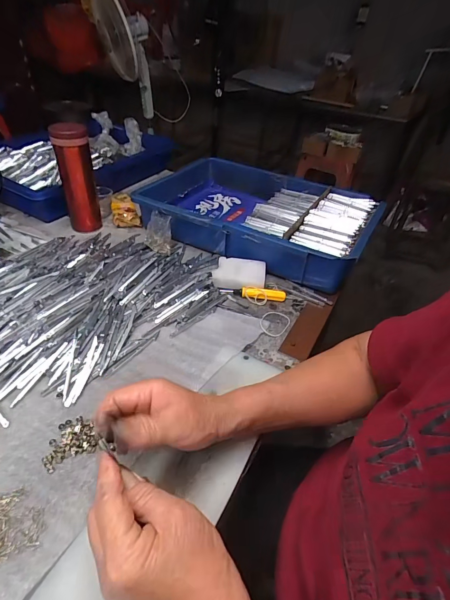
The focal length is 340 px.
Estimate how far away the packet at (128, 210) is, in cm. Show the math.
Edge pixels: (125, 193), (125, 228)
Physical size: about 7.5 cm
Size in pixels = 228 - 193 = 35 px
Distance from the camera = focal length * physical size / size in pixels = 340 * 7.5 / 35 = 72.9 cm
